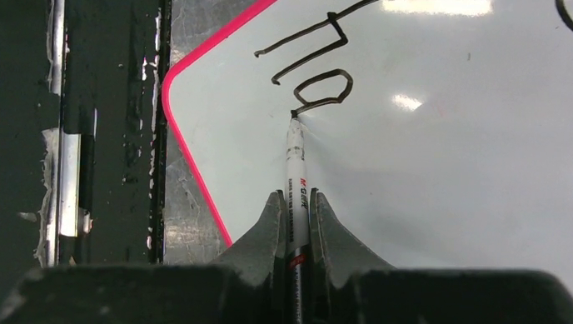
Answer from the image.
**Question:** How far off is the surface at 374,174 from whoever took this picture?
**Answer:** about 173 millimetres

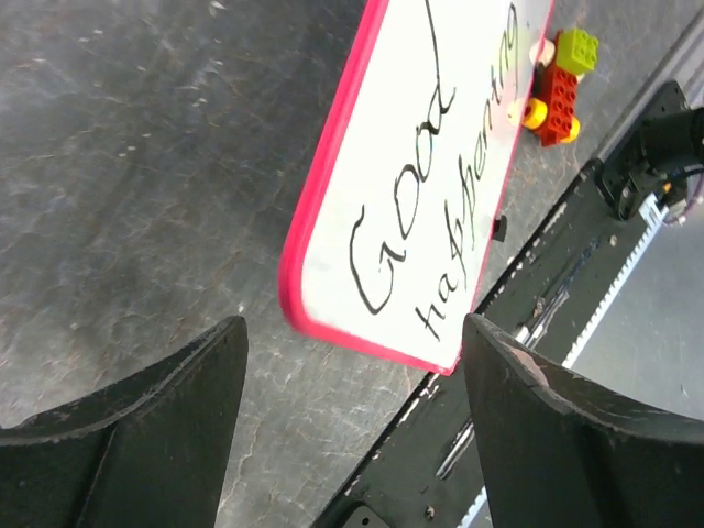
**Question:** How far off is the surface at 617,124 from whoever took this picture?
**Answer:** about 542 millimetres

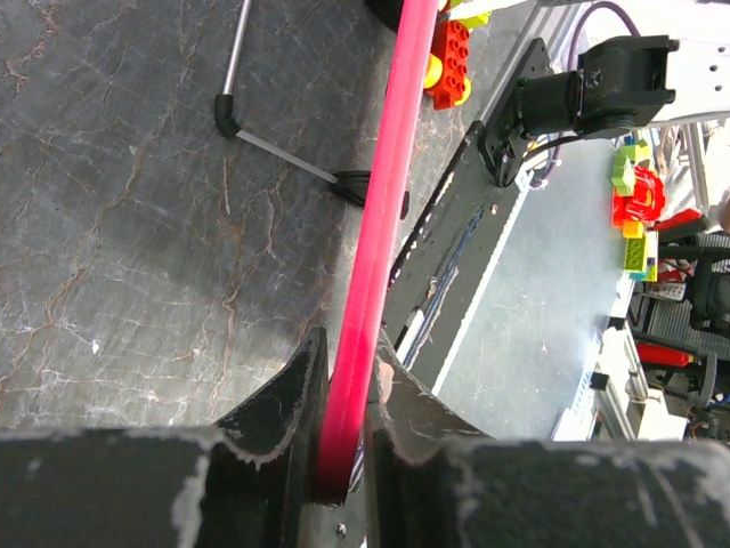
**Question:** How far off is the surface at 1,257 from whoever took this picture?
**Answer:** about 219 millimetres

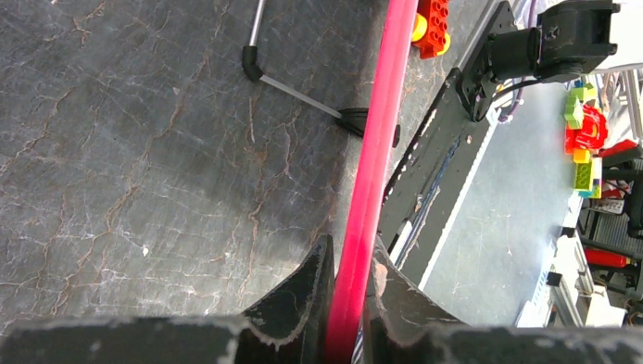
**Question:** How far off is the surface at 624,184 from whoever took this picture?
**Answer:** about 3702 millimetres

